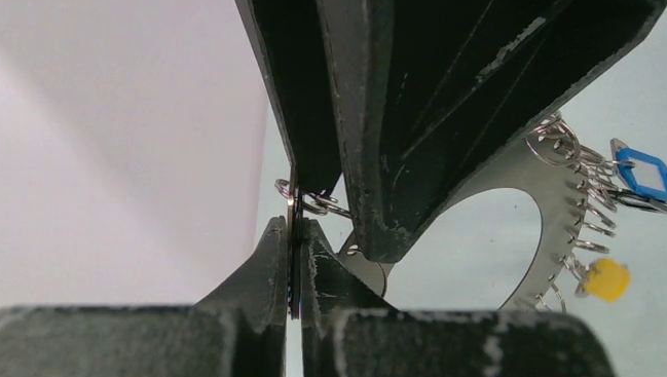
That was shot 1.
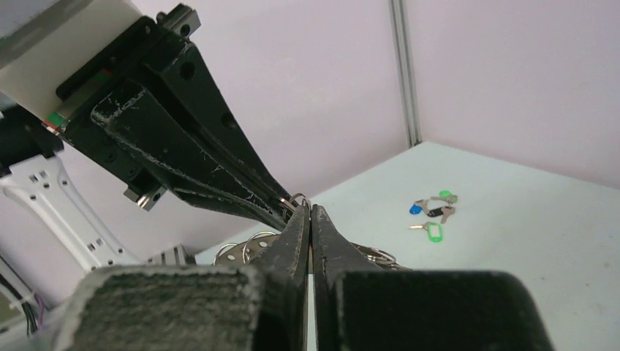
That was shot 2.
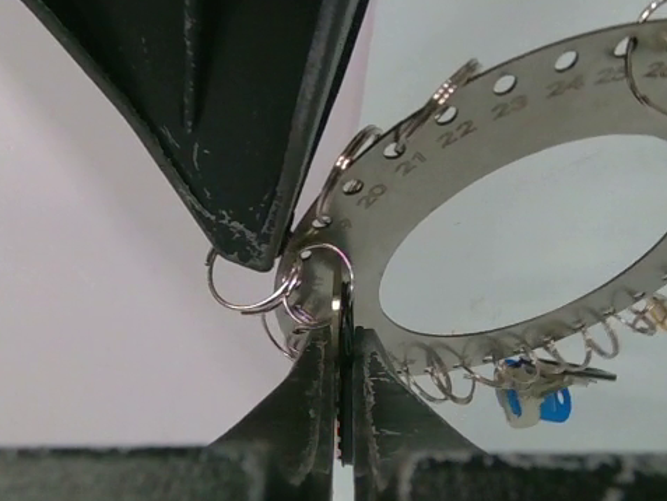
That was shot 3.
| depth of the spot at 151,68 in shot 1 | 696 mm |
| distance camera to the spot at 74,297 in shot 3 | 644 mm |
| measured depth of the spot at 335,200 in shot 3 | 135 mm |
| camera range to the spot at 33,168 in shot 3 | 639 mm |
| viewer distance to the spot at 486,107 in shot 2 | 719 mm |
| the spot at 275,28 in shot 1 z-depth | 105 mm |
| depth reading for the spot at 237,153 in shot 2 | 162 mm |
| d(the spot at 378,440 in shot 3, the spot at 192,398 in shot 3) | 647 mm |
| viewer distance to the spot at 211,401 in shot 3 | 698 mm |
